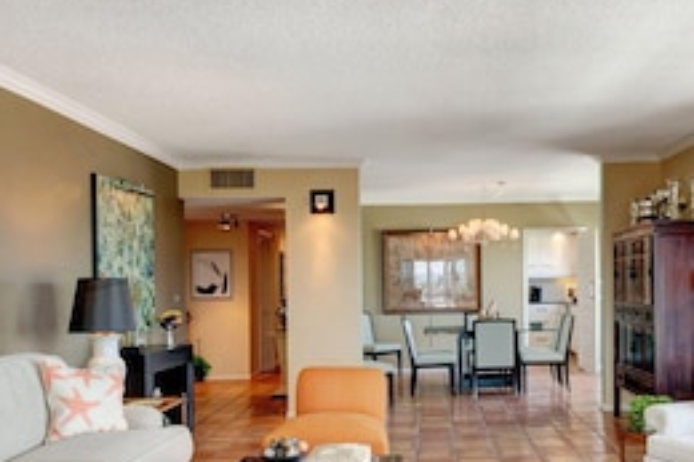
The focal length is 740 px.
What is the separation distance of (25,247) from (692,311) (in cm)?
450

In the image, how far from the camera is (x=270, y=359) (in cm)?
1077

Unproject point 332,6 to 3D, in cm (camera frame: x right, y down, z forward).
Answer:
(-3, -94, 329)

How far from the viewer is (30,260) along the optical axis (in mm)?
4746

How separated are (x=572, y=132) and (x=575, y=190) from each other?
3.86 meters

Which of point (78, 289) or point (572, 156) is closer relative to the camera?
point (78, 289)

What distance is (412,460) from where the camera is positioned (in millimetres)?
5109

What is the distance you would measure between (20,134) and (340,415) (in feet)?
8.16

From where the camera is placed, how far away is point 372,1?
3.22m

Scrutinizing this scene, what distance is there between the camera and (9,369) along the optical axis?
3880 millimetres

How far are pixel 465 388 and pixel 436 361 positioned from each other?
0.53 m

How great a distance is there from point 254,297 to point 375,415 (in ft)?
20.6

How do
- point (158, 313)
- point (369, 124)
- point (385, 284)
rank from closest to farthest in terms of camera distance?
point (369, 124)
point (158, 313)
point (385, 284)

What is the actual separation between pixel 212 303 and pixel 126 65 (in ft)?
20.0

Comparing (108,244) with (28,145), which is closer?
(28,145)

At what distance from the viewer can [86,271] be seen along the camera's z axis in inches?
214

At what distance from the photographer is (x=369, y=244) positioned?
10.8 metres

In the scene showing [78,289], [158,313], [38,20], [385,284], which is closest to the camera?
[38,20]

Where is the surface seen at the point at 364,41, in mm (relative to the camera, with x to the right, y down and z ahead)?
(114, -906, 3733)

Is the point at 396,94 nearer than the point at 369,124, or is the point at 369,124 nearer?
the point at 396,94

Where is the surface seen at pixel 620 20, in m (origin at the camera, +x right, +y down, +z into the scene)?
(1.26, -0.95, 3.33)

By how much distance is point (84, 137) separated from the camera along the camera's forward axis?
5.49 m

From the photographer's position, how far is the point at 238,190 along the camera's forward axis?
7.41 meters
